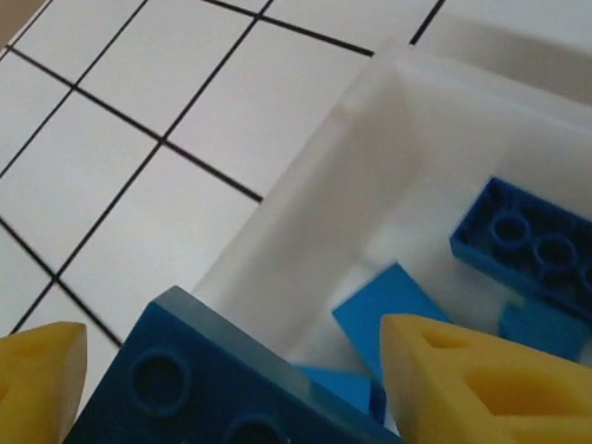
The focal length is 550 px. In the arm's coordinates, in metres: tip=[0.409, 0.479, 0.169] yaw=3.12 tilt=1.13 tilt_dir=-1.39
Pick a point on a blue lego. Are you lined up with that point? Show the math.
Blue lego: pixel (192, 374)
Going straight down, the gripper lands at: (231, 345)
Offset right in the picture ≈ -0.003 m
Offset up in the picture ≈ -0.006 m
Picture right, in the arm's axes = (cos(yaw), sin(yaw)) = (cos(3.12), sin(3.12)) = (-1.000, 0.022)
Picture up, in the arm's axes = (-sin(yaw), cos(yaw)) = (-0.022, -1.000)
Move = offset right * picture right + offset up * picture up = -0.003 * (-1.000, 0.022) + (-0.006) * (-0.022, -1.000) = (0.003, 0.006) m
Goal = tip + move = (0.409, 0.479) + (0.003, 0.006) = (0.412, 0.485) m
Length of the move = sqrt(0.003^2 + 0.006^2) = 0.007 m
Lined up (within 0.02 m)? 0.007 < 0.02, so yes
